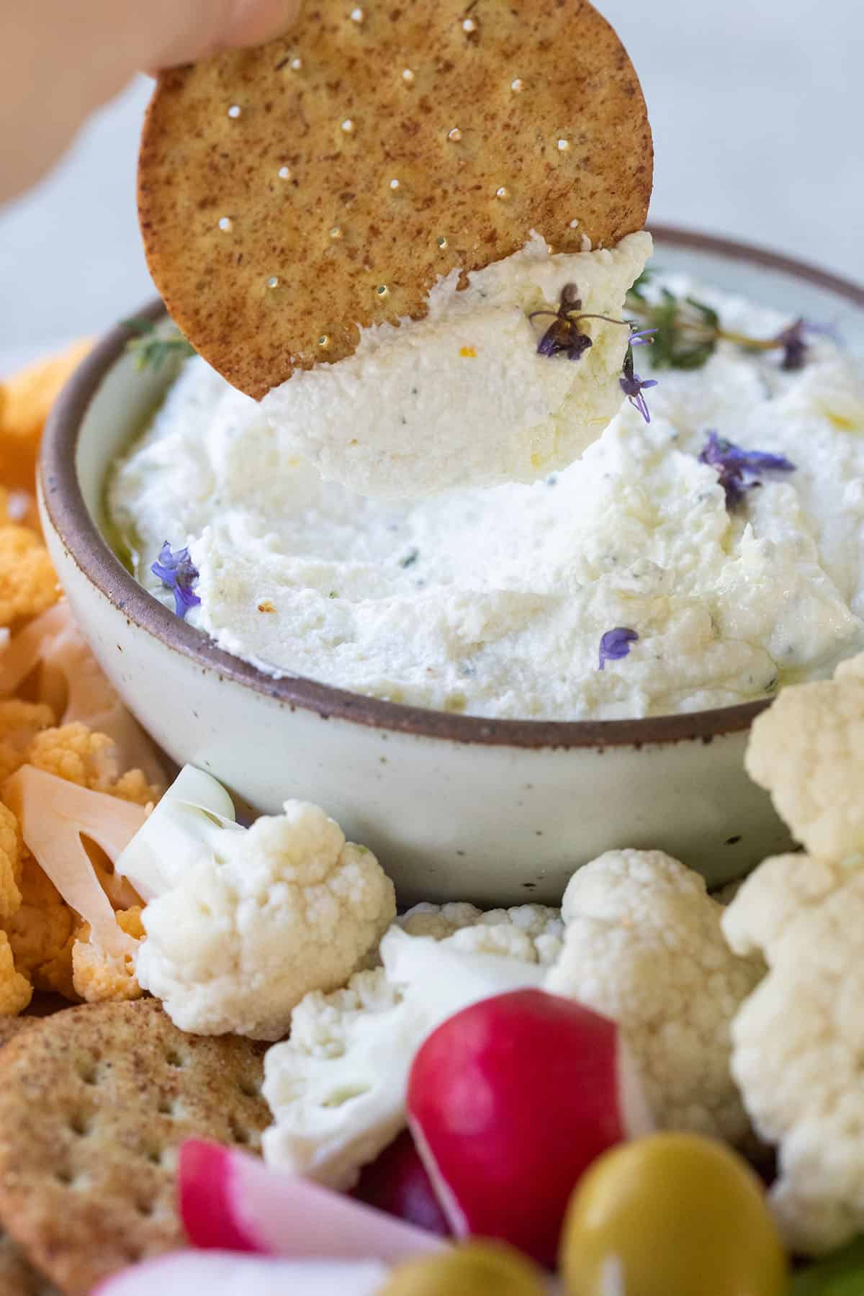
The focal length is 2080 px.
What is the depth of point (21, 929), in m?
0.26
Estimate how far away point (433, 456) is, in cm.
25.1
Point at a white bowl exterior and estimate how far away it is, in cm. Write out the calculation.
Location: (437, 779)
Endpoints: (100, 660), (784, 847)
Span in the image = √((784 − 100)² + (847 − 660)²) = 709 px
True span ≈ 8.2 cm
Distance = focal length × true span ÷ span in the image = 2080 × 8.2 ÷ 709 = 24.1 cm
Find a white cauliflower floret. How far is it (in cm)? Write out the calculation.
Location: (659, 983)
Endpoints: (608, 853), (729, 1140)
Span in the image = √((729 − 608)² + (1140 − 853)²) = 311 px
True span ≈ 3.4 cm
Distance = focal length × true span ÷ span in the image = 2080 × 3.4 ÷ 311 = 22.7 cm
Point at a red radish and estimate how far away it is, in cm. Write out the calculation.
Location: (520, 1112)
Endpoints: (481, 1234), (556, 996)
Span in the image = √((556 − 481)² + (1234 − 996)²) = 250 px
True span ≈ 2.5 cm
Distance = focal length × true span ÷ span in the image = 2080 × 2.5 ÷ 250 = 20.8 cm
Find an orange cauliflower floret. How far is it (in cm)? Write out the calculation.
Location: (88, 762)
Endpoints: (34, 736), (158, 797)
Span in the image = √((158 − 34)² + (797 − 736)²) = 138 px
True span ≈ 1.8 cm
Distance = focal length × true span ÷ span in the image = 2080 × 1.8 ÷ 138 = 27.1 cm
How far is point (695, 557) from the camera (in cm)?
26.0
